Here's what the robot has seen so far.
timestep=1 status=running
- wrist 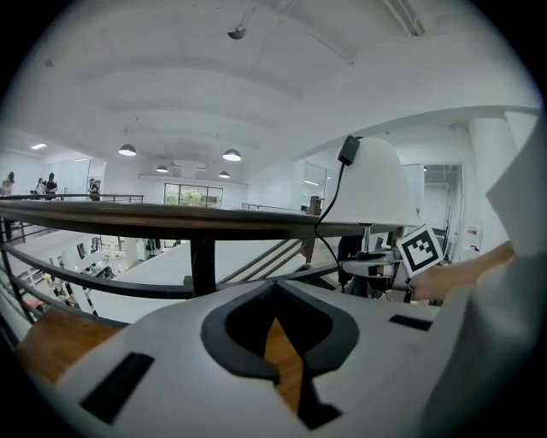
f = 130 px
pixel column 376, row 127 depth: 1.18m
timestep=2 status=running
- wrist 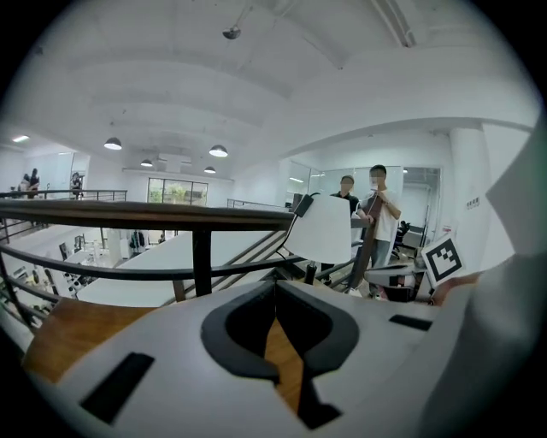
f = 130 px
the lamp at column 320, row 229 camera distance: 0.33m
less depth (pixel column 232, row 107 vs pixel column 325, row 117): Pixel column 325, row 117
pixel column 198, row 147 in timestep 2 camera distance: 4.64m
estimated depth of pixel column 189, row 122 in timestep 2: 3.21m
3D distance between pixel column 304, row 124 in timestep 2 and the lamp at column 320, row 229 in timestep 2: 2.65m
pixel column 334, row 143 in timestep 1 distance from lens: 1.88m
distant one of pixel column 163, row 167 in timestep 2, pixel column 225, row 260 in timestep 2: Pixel column 163, row 167 in timestep 2
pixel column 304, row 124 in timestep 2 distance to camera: 2.14m
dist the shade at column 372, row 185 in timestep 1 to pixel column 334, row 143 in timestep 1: 2.24m
